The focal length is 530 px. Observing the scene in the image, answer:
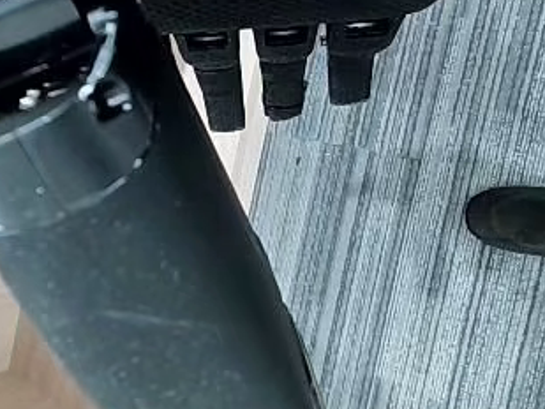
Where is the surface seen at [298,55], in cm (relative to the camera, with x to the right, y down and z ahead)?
(0.7, -4.0, 14.0)

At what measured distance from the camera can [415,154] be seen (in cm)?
63.3

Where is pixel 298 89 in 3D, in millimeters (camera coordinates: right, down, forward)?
(9, -39, 180)

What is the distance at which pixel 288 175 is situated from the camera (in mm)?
706

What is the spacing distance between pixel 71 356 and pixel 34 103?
3.4 centimetres

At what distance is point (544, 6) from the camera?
1.890ft

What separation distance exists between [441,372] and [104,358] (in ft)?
2.05

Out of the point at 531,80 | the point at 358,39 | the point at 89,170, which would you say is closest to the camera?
the point at 89,170

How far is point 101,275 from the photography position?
0.06 metres

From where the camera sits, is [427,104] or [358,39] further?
[427,104]

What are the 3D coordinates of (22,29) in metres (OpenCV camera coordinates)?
(-0.029, -0.020, 0.057)

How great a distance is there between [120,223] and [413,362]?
0.64 m

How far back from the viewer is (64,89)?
0.05 m

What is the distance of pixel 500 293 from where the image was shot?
0.61m

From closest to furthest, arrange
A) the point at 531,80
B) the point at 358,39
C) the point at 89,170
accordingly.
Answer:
the point at 89,170, the point at 358,39, the point at 531,80

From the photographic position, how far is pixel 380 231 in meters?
0.66

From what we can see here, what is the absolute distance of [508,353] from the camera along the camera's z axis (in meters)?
0.61

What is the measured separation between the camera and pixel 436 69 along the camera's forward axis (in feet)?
2.03

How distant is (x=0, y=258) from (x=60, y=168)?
0.61 inches

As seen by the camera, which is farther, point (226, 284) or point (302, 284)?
point (302, 284)

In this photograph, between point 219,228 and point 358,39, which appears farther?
point 358,39

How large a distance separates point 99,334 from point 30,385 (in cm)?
78.9

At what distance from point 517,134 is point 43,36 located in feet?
1.98
